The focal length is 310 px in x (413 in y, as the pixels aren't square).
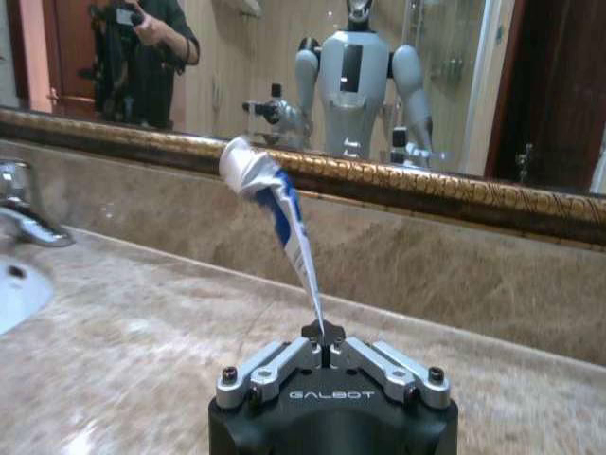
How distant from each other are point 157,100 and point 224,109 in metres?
1.107

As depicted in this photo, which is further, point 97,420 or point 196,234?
point 196,234

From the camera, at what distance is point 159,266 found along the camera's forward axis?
561 mm

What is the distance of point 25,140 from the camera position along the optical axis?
66.8 centimetres

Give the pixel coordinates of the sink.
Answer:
(14, 289)

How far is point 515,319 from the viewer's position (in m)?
0.450

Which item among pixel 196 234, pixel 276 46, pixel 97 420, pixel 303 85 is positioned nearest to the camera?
pixel 97 420

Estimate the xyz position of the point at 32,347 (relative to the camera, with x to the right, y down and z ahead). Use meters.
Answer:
(-0.317, 0.100, 0.358)

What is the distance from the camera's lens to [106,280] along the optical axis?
504mm

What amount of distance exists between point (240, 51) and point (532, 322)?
8.957ft

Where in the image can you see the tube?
[275,209]

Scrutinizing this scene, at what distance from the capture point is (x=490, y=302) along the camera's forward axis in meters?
0.456

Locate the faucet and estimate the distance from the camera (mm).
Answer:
(25, 203), 571 mm

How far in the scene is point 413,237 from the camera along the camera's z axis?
0.476 meters

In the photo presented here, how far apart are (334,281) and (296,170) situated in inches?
6.01

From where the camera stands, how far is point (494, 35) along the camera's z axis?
159.8 centimetres

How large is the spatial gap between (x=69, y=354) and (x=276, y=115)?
36.50 inches

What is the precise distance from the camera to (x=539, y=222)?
0.420 metres

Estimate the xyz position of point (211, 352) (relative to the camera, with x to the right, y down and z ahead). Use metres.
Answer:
(-0.116, 0.111, 0.382)
